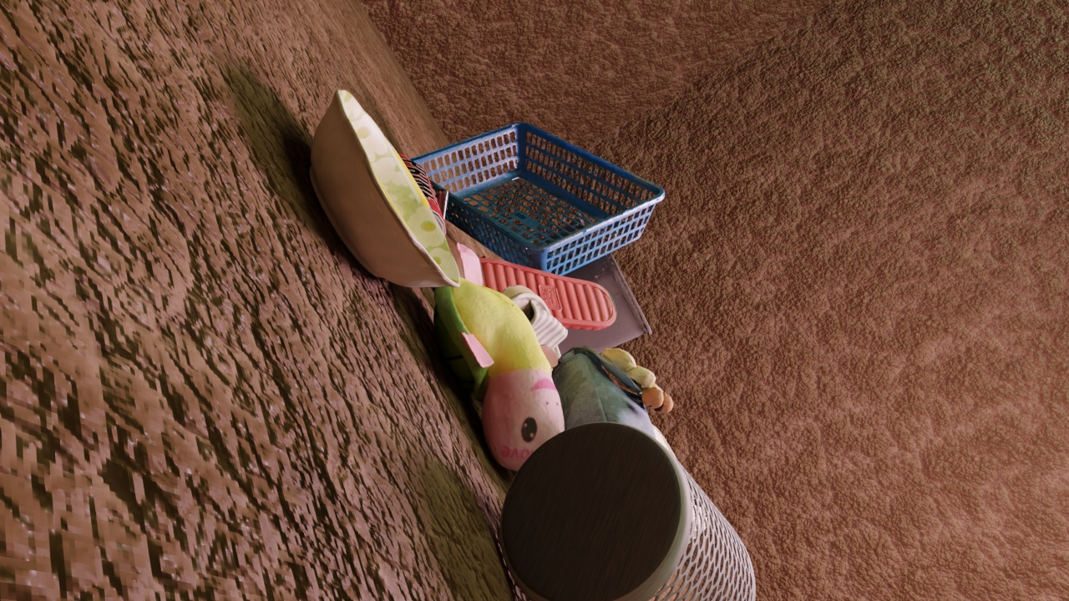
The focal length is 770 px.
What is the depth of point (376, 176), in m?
0.620
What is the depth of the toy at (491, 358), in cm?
73.2
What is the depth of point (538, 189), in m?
1.173
